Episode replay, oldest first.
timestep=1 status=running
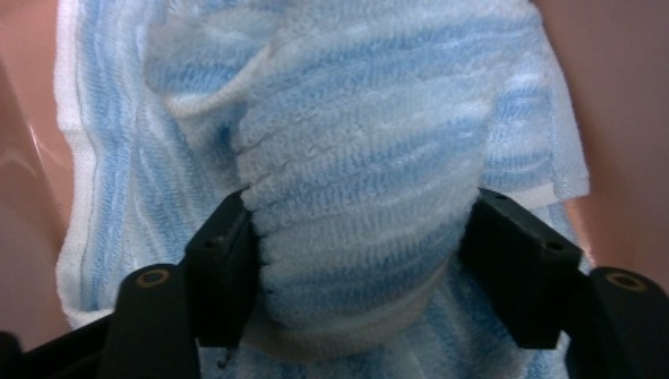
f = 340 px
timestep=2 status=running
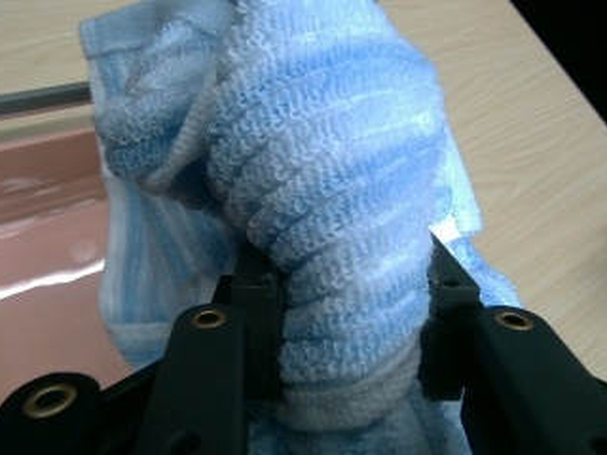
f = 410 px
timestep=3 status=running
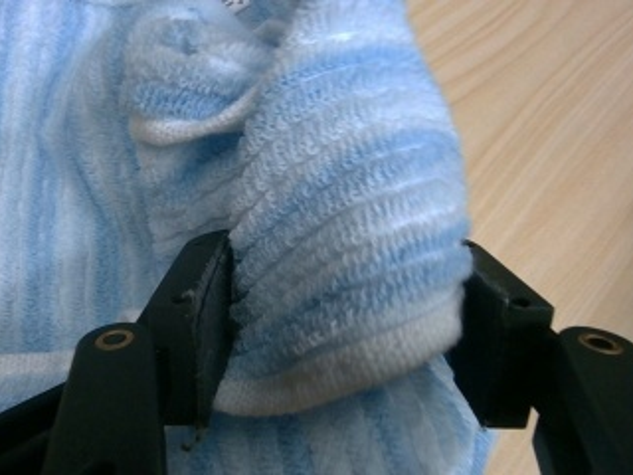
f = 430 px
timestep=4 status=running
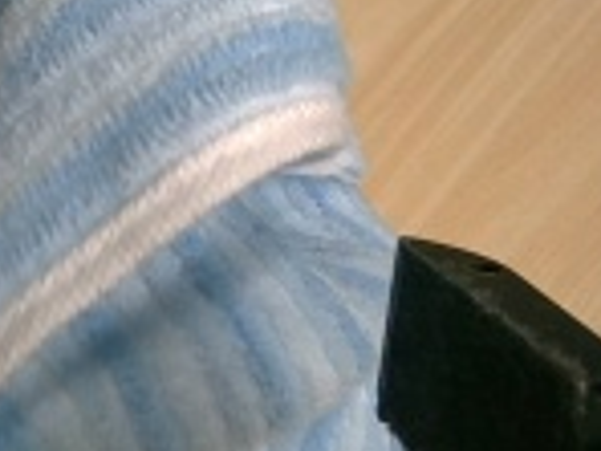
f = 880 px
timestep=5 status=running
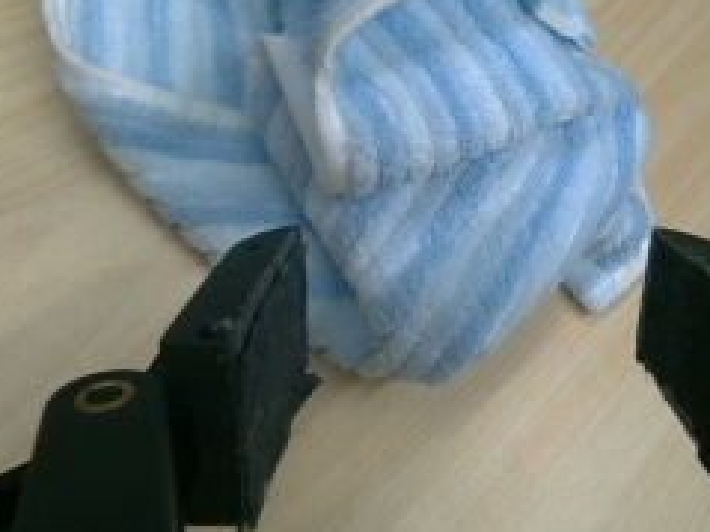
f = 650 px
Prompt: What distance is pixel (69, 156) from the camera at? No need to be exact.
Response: Roughly 173 millimetres.

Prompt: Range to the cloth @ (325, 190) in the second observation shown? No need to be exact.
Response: Around 78 millimetres.

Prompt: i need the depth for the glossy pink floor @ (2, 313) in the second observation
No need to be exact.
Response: It's about 255 millimetres away.

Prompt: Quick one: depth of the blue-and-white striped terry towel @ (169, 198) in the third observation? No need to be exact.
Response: It's roughly 108 millimetres from the lens.

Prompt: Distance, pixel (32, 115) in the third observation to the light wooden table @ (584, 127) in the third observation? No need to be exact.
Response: They're about 260 millimetres apart.

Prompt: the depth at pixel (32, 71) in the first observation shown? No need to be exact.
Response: It's roughly 124 millimetres from the lens.

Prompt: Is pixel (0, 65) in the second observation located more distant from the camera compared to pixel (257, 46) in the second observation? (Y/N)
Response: Y.

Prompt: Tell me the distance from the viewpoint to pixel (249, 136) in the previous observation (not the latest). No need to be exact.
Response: Approximately 119 millimetres.

